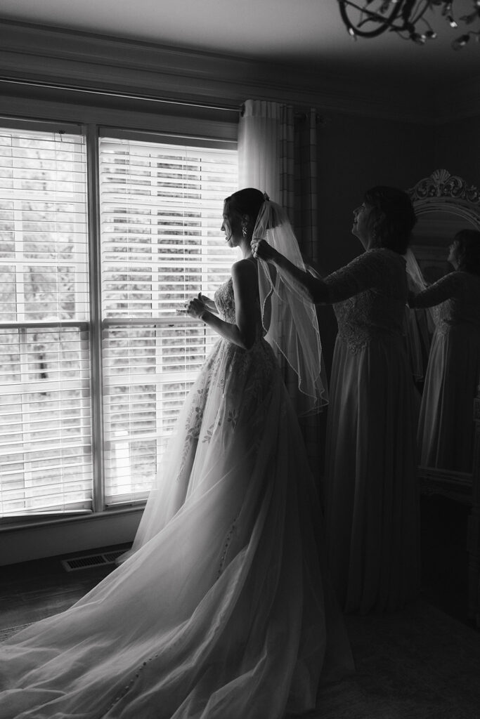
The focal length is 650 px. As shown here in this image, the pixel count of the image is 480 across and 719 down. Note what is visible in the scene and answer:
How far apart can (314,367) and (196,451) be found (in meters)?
0.64

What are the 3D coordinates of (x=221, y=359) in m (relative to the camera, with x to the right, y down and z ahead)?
(-0.08, 0.00, 2.87)

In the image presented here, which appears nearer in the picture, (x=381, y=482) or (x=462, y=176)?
(x=381, y=482)

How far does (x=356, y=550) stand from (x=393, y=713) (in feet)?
2.47

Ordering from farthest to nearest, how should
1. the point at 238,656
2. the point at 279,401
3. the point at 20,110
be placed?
the point at 20,110 > the point at 279,401 > the point at 238,656

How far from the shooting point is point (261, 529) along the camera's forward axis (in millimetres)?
2455

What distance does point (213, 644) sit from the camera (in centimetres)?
218

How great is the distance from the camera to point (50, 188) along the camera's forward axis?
10.9 feet

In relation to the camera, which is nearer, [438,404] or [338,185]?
[438,404]

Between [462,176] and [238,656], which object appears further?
[462,176]

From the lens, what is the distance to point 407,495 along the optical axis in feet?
9.53

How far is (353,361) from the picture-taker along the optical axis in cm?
292

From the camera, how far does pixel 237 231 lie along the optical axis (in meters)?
2.84

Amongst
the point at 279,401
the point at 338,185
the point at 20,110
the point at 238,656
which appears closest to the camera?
the point at 238,656

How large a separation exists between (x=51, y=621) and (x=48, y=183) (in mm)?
2077

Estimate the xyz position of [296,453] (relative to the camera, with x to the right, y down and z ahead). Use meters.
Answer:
(0.23, 0.39, 2.71)

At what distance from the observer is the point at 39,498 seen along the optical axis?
338cm

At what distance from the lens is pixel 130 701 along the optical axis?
202cm

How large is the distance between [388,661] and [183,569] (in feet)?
2.79

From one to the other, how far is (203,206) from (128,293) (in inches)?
26.3

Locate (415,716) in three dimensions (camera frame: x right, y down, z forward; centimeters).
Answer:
(57, 117, 213)

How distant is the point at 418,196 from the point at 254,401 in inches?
78.0

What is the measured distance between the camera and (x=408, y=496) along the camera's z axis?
291 cm
